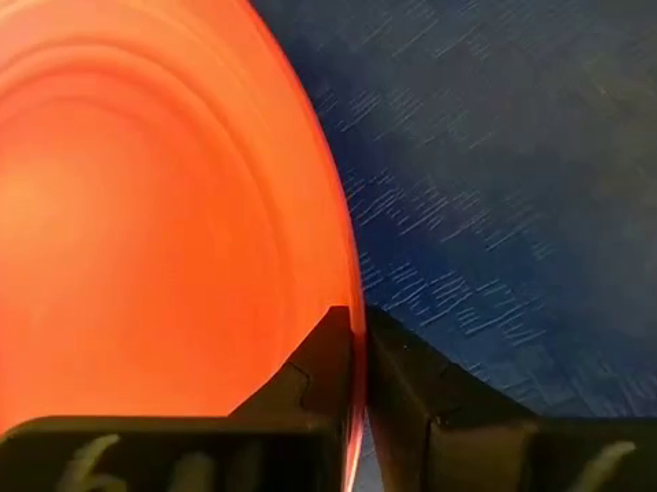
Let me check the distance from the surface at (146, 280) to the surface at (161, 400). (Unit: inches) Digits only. 1.4
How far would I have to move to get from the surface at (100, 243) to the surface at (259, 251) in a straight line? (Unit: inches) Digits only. 2.0
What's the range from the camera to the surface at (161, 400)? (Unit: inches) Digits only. 5.1
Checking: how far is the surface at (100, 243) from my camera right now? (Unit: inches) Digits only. 5.2
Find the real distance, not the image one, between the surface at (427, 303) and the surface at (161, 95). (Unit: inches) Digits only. 3.8
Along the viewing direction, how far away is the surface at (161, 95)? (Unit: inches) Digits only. 5.0
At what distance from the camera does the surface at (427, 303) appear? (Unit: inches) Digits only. 4.8
